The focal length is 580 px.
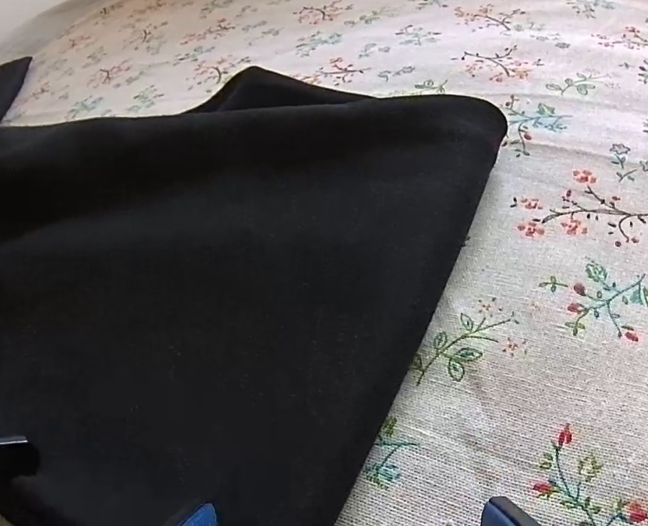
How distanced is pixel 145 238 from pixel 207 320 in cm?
6.4

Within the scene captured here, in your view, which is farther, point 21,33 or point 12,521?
point 21,33

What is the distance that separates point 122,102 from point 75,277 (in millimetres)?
257

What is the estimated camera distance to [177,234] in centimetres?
25.2

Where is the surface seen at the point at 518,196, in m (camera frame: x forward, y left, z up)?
(0.246, -0.085, 0.031)

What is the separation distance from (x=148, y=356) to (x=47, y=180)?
0.151m

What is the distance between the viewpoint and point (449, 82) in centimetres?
33.4

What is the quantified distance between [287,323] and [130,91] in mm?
360

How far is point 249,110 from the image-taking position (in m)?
0.290

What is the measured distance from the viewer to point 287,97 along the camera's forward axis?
309mm

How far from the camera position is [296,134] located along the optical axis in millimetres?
272

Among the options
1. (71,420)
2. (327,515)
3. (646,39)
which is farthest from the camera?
(646,39)

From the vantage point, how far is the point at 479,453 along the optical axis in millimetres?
164

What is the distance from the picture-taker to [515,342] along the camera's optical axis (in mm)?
189

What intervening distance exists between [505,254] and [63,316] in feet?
0.621

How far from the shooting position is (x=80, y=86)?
0.540 m

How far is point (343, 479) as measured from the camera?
6.37 inches

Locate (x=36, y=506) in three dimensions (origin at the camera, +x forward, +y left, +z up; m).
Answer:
(0.170, 0.101, -0.079)

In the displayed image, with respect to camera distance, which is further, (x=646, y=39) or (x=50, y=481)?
(x=646, y=39)

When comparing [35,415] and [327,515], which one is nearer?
[327,515]

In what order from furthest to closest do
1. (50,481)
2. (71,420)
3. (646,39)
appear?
(646,39)
(71,420)
(50,481)

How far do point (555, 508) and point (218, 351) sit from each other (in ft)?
0.412

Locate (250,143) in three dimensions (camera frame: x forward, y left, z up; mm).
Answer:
(276, 35, 58)
